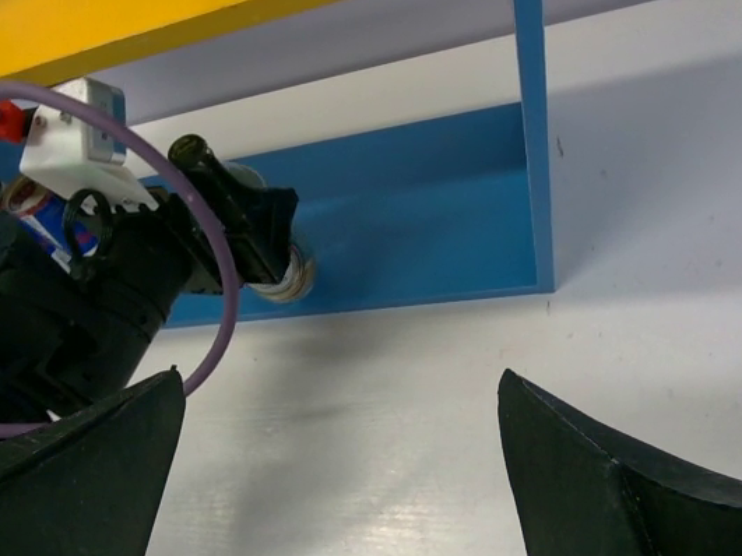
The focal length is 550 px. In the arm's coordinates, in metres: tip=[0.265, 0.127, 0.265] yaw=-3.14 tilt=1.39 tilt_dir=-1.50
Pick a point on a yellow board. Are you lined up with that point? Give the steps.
Yellow board: pixel (34, 34)
Spot straight below the gripper: (488, 525)
Gap right in the picture: about -0.170 m
Gap up in the picture: about 0.212 m
Picture right, in the arm's axes = (cos(yaw), sin(yaw)) = (cos(-3.14), sin(-3.14)) = (-1.000, -0.002)
Picture up, in the arm's axes = (-sin(yaw), cos(yaw)) = (0.002, -1.000)
Move = gap right * picture right + gap up * picture up = -0.170 * (-1.000, -0.002) + 0.212 * (0.002, -1.000) = (0.170, -0.212) m
New position = tip + move = (0.265, 0.127) + (0.170, -0.212) = (0.435, -0.085) m
Distance to move = sqrt(0.170^2 + (-0.212)^2) = 0.272 m
Lined up (within 0.02 m)? 0.272 >= 0.02, so no
